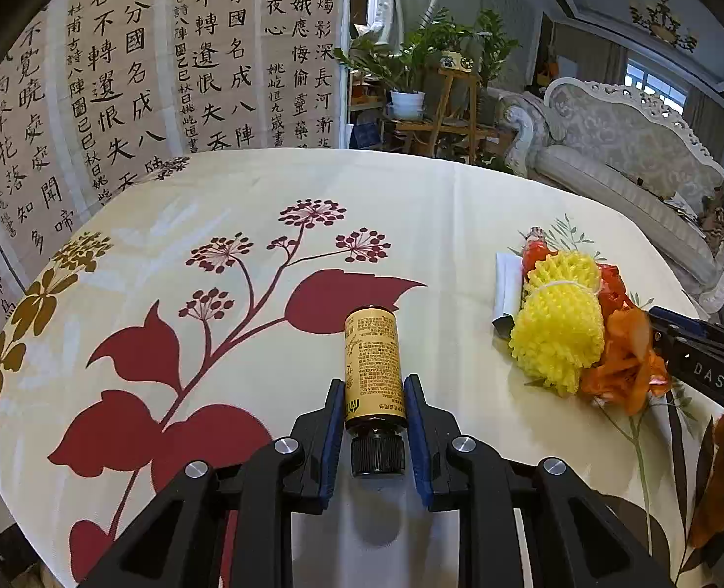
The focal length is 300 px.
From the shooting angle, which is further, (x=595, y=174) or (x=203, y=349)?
(x=595, y=174)

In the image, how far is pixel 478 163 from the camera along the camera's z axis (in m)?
1.449

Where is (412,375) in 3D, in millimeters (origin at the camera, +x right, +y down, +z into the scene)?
(20, 31, 113)

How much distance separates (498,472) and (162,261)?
256 millimetres

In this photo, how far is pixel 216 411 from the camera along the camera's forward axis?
0.124 m

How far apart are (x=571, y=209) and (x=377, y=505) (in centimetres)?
39.5

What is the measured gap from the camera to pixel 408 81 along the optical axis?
1.100 meters

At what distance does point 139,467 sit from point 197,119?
912 millimetres

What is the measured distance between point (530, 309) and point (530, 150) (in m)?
1.738

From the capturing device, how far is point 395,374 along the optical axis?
11.3 centimetres

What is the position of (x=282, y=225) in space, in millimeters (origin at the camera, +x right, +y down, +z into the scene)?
(-66, -58, 240)

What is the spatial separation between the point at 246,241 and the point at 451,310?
16.2cm

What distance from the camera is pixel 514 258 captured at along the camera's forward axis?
21.0 cm

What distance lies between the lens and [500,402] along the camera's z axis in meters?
0.132

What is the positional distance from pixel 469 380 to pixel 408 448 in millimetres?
51

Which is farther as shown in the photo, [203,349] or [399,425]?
[203,349]

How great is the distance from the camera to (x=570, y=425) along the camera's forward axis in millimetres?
119

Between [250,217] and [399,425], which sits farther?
[250,217]

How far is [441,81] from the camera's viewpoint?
1.046m

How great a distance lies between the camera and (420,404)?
95 mm

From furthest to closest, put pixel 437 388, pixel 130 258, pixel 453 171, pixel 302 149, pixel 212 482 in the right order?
pixel 302 149, pixel 453 171, pixel 130 258, pixel 437 388, pixel 212 482

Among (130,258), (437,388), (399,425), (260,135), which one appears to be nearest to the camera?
(399,425)

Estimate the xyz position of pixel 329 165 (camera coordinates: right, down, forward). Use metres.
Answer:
(-0.041, -0.158, 0.344)
